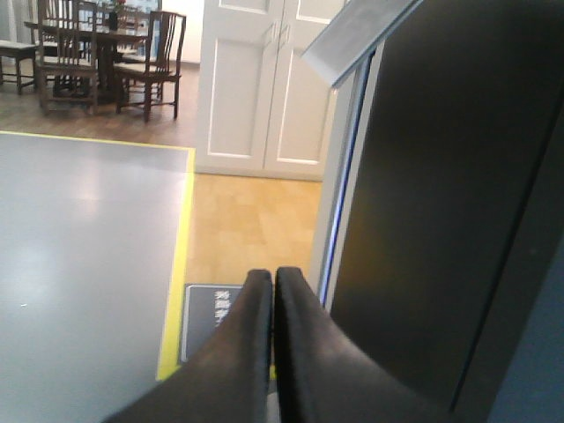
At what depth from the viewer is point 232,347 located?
3.07 inches

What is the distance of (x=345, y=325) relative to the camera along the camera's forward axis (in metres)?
1.26

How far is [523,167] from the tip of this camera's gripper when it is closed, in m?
0.60

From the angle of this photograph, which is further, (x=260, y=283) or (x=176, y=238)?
(x=176, y=238)

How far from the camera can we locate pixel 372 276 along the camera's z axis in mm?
1088

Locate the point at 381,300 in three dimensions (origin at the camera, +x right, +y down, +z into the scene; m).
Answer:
(0.256, 0.256, 1.026)

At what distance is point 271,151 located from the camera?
324.2 centimetres

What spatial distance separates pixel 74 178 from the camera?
2.71m

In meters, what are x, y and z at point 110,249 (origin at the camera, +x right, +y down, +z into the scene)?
(-0.734, 0.260, 1.971)

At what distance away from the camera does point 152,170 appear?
2.99 m

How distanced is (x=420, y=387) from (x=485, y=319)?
253 mm

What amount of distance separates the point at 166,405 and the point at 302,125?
3.21 m

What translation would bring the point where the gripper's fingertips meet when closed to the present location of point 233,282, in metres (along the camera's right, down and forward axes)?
(-0.169, 0.355, 1.731)

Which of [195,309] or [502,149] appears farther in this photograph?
[195,309]

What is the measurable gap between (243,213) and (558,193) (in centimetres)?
206.5

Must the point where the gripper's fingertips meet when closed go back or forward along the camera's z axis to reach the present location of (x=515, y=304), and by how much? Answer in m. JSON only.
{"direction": "forward", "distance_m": 0.486}

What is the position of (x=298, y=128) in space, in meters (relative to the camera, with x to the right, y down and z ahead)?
(0.192, -0.478, 3.213)

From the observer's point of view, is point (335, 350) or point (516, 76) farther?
point (516, 76)

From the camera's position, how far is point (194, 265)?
1947 millimetres

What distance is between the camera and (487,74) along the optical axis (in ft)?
2.27

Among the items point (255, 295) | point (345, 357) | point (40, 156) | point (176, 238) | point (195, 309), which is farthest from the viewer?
point (40, 156)

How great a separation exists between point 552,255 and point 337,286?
32.09 inches

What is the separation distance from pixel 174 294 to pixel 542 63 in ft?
4.81

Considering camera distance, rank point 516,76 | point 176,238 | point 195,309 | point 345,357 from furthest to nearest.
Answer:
point 176,238 → point 195,309 → point 516,76 → point 345,357

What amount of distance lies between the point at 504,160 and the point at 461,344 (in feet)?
1.00

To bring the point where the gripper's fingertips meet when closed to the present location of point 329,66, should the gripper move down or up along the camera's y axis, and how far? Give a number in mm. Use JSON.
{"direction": "up", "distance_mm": 233}

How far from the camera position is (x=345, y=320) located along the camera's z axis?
1.27m
